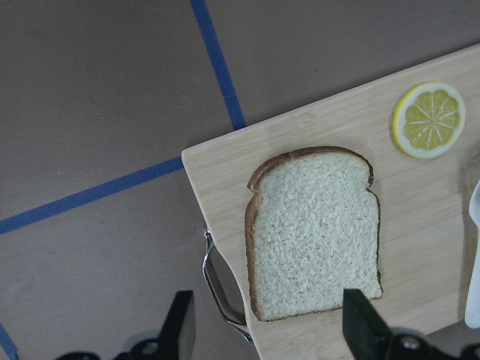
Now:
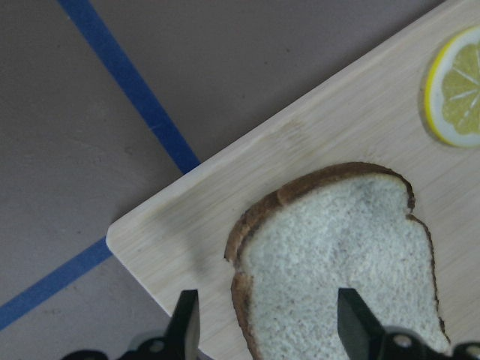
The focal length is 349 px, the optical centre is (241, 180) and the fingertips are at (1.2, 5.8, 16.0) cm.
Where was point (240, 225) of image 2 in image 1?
[262, 166]
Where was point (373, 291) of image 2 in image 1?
[335, 234]
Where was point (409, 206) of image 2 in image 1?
[369, 182]
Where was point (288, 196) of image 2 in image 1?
[295, 154]
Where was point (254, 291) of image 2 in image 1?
[261, 208]
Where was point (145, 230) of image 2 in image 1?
[206, 154]
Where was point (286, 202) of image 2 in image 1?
[293, 157]
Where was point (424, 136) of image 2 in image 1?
[390, 143]
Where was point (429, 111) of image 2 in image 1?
[395, 127]
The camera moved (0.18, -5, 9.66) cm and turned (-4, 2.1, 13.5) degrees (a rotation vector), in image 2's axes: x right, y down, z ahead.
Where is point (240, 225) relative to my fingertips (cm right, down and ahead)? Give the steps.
In image 1: (262, 166)
Lens distortion: small
Without the rotation = (262, 166) rotated by (4, -2.1, -13.5) degrees = (243, 139)
Parallax in y = 139 - 225 = -86 px
Pixels from centre = 139 - 180 = -41 px
Depth = (focal length × move down - pixels from centre × move ahead) / parallax = (349 × (-5) - (-41) × 9.66) / (-86) = (-1745 - (-396.06)) / (-86) = -1348.94 / (-86) = 15.7 cm
Right of the camera = (x - centre x) × depth / focal length = (240 - 241) × 15.7 / 349 = 0.0 cm
Down from the camera = (y - centre y) × depth / focal length = (225 - 180) × 15.7 / 349 = 2.0 cm
From the fingertips = (right, down, depth) - fingertips = (0.0, 2.0, 15.7) - (1.2, 5.8, 16.0) = (-1.2, -3.8, -0.3) cm
Would the fingertips close on that exact spot? no
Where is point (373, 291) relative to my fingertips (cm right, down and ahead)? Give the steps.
In image 1: (335, 234)
Lens distortion: small
Without the rotation = (335, 234) rotated by (4, -2.1, -13.5) degrees = (328, 188)
Parallax in y = 188 - 291 = -103 px
Pixels from centre = 188 - 180 = 8 px
Depth = (focal length × move down - pixels from centre × move ahead) / parallax = (349 × (-5) - 8 × 9.66) / (-103) = (-1745 - 77.28) / (-103) = -1822.28 / (-103) = 17.7 cm
Right of the camera = (x - centre x) × depth / focal length = (373 - 241) × 17.7 / 349 = 6.7 cm
Down from the camera = (y - centre y) × depth / focal length = (291 - 180) × 17.7 / 349 = 5.6 cm
From the fingertips = (right, down, depth) - fingertips = (6.7, 5.6, 17.7) - (1.2, 5.8, 16.0) = (5.5, -0.2, 1.7) cm
Would the fingertips close on that exact spot? no
